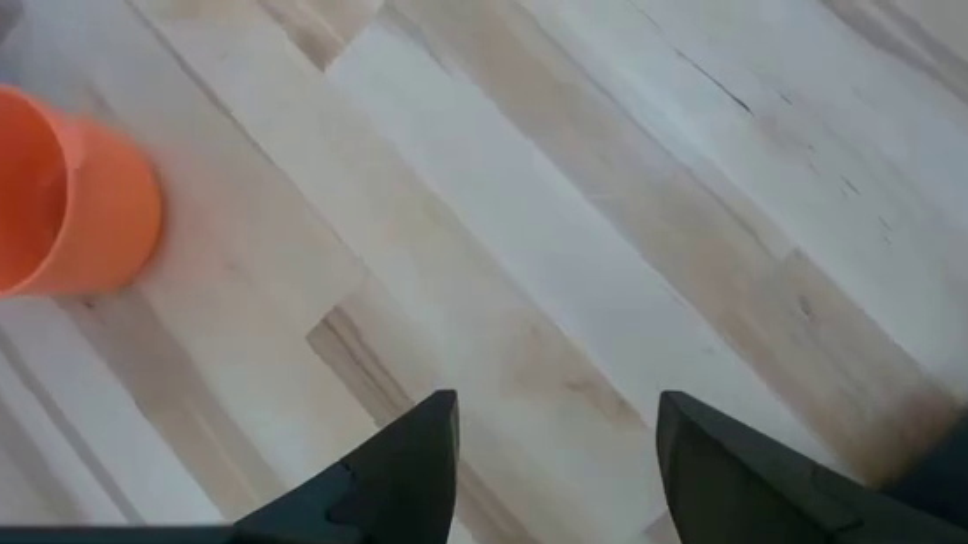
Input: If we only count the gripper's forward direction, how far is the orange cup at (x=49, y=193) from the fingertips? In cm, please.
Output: Something like 18.3 cm.
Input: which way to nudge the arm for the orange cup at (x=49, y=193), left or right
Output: That's left.
